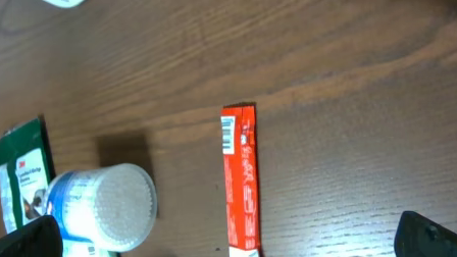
gap fingertips the thin red packet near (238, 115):
198 millimetres
